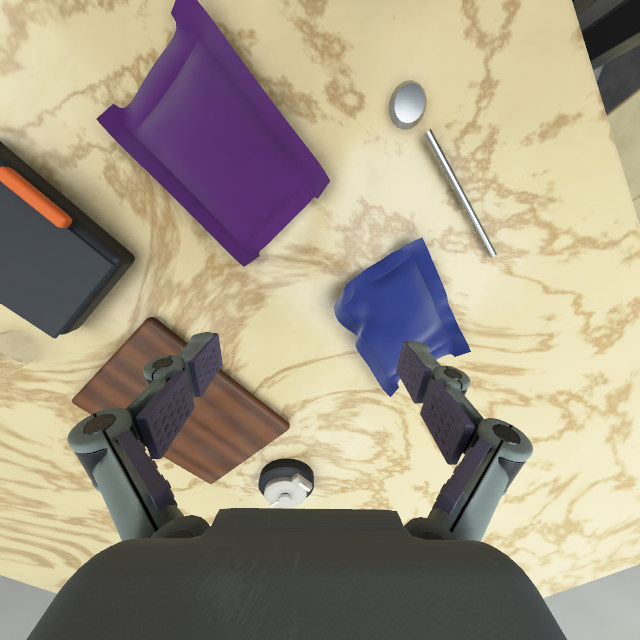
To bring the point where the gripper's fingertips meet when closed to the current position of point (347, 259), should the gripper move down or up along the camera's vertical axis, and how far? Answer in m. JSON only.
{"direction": "up", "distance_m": 0.094}

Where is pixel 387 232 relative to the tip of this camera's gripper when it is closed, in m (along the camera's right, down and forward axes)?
(0.085, -0.123, 0.135)

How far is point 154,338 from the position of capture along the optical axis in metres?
0.30

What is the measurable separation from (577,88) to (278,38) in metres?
0.29

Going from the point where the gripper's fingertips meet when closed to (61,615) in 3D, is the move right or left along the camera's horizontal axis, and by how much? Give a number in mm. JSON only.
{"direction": "left", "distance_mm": 30}

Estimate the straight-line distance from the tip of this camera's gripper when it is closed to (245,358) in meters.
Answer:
0.22

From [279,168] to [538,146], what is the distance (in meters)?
0.27

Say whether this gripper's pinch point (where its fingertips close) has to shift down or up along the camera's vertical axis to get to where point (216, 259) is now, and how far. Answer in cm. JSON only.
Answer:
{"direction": "up", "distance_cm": 9.2}

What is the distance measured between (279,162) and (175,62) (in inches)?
4.60

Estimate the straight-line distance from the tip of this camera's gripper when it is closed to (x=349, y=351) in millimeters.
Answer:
202

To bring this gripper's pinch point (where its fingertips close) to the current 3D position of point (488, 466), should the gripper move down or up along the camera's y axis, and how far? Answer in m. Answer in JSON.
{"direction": "down", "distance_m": 0.024}

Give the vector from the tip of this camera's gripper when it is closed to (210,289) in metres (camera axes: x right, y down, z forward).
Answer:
(-0.134, -0.058, 0.154)

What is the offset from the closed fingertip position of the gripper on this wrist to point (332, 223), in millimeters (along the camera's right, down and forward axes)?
(20, -131, 129)

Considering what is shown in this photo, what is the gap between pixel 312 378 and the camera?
349mm

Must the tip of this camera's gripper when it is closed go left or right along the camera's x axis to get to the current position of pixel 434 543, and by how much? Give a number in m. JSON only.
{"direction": "right", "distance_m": 0.026}

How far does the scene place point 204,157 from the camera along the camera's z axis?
0.23 m

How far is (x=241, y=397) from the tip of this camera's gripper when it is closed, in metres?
0.25

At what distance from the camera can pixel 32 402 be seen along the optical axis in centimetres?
35.1

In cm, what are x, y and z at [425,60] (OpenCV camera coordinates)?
(9.9, -24.3, 21.7)

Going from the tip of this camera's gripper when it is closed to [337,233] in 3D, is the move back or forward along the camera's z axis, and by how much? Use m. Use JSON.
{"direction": "forward", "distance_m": 0.134}
